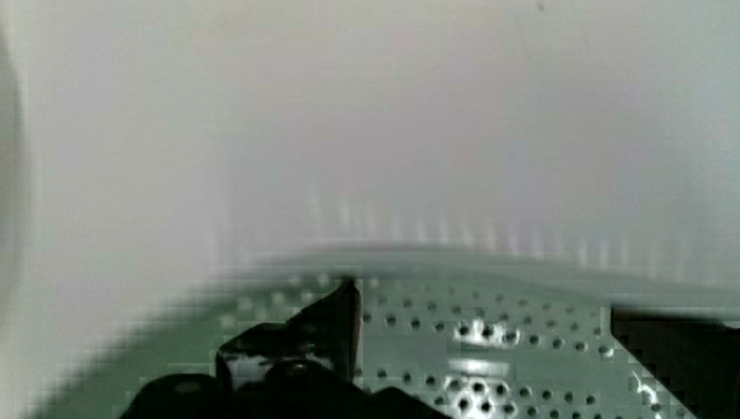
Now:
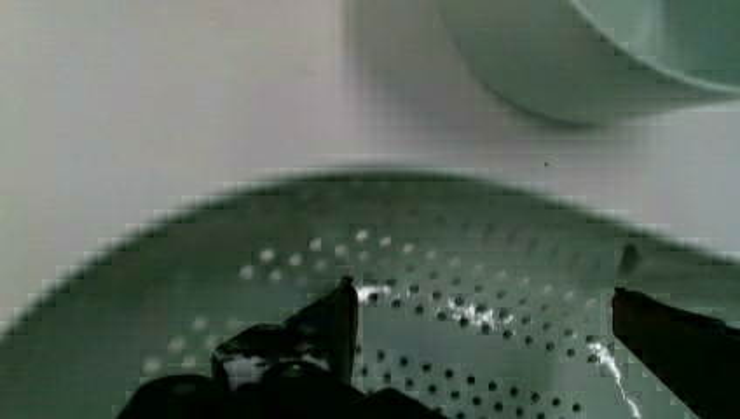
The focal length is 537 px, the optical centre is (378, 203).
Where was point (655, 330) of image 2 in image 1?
on the gripper
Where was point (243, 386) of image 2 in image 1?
on the gripper
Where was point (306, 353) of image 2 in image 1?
on the gripper
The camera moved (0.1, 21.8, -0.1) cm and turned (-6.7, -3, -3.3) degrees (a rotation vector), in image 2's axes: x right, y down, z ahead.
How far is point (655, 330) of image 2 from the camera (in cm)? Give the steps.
Same point in image 1: it moves with the camera, so can't triangulate
Estimated depth ≈ 14.6 cm
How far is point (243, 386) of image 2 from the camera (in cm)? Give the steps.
Same point in image 1: it moves with the camera, so can't triangulate
Estimated depth ≈ 10.5 cm
